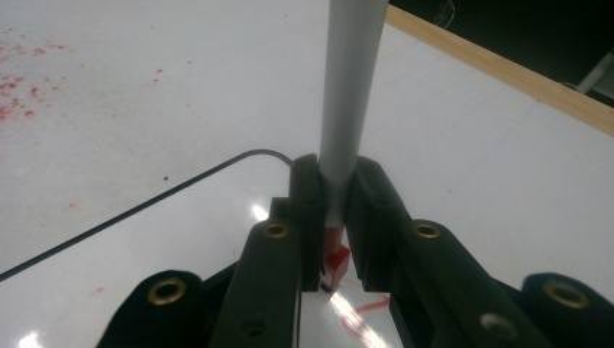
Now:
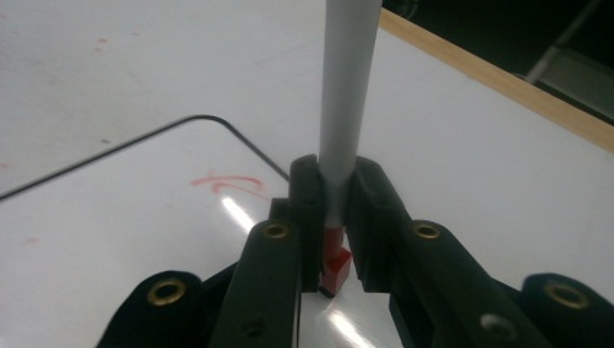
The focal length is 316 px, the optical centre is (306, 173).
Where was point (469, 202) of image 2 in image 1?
[555, 249]
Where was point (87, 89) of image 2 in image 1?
[146, 122]
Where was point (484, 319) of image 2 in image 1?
on the gripper
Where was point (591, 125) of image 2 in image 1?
out of view
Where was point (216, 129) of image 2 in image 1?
[273, 163]
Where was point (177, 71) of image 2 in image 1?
[231, 101]
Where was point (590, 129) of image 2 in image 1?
out of view
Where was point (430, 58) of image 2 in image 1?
[491, 80]
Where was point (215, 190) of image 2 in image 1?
hidden
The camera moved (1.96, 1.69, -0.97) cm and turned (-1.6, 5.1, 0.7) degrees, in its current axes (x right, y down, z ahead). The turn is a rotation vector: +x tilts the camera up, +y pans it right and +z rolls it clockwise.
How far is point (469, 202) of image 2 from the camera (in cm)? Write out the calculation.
Match in image 1: (555, 249)
Lens distortion: small
With the camera's turn undone = (555, 249) rotated by (1.6, -5.1, -0.7) degrees = (512, 233)
Shift in x = 512 - 469 = 43 px
Pixels from centre = 512 - 306 = 206 px
Depth = (focal length · move right - pixels from centre · move ahead) / shift = (316 · 1.96 - 206 · (-0.97)) / 43 = (619.36 - (-199.82)) / 43 = 819.18 / 43 = 19.1 cm
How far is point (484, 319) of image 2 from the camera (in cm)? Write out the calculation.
Match in image 1: it moves with the camera, so can't triangulate
Depth ≈ 4.8 cm
